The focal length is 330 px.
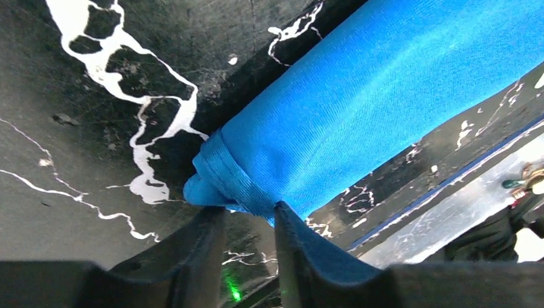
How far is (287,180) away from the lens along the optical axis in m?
0.11

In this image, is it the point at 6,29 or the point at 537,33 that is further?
the point at 537,33

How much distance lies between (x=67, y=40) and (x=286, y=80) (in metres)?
0.06

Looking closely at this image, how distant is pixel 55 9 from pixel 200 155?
2.18 inches

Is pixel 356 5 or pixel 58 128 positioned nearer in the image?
pixel 58 128

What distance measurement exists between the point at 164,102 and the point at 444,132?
0.20 metres

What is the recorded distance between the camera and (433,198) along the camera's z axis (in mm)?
334

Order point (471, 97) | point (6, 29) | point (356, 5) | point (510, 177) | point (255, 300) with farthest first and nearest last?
point (510, 177) → point (255, 300) → point (471, 97) → point (356, 5) → point (6, 29)

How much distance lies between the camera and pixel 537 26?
115 millimetres

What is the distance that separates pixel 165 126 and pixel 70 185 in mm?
35

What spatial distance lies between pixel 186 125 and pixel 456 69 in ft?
0.31

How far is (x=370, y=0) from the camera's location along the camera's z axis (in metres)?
0.10

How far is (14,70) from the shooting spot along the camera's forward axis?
0.07 meters

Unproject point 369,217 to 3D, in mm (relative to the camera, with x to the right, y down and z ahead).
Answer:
(83, 55, 285)

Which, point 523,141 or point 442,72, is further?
point 523,141

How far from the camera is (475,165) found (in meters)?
0.32

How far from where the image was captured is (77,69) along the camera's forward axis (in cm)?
7.6

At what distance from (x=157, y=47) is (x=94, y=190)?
55mm

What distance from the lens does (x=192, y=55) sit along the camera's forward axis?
89 mm

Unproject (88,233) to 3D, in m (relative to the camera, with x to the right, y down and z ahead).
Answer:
(-0.070, 0.030, 0.119)

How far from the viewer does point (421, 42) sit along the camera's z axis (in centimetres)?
9.7

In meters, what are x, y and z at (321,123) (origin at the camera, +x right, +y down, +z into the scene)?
(0.015, -0.009, 0.100)

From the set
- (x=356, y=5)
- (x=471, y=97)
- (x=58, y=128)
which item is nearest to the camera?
(x=58, y=128)
